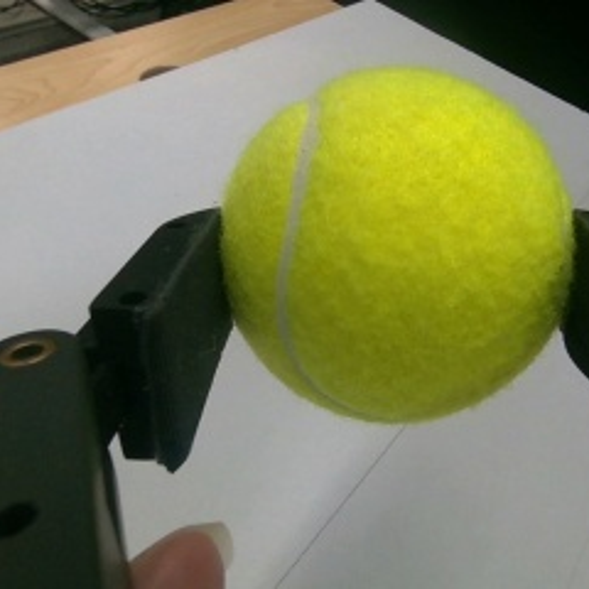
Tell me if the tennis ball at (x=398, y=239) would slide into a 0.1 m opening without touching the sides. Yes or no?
yes
